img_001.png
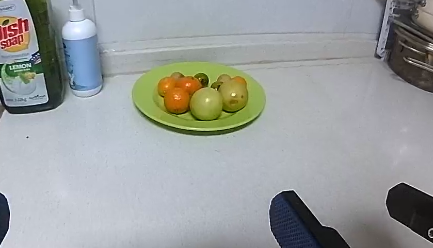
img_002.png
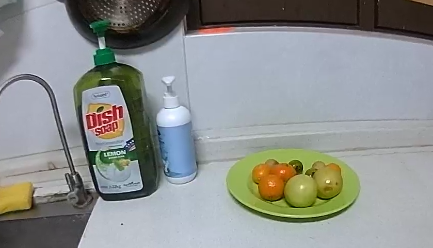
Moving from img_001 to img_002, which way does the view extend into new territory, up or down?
Up.
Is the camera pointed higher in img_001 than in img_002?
No.
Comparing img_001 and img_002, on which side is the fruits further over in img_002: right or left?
Right.
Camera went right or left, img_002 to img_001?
Right.
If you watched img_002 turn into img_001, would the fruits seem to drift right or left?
Left.
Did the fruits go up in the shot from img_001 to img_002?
No.
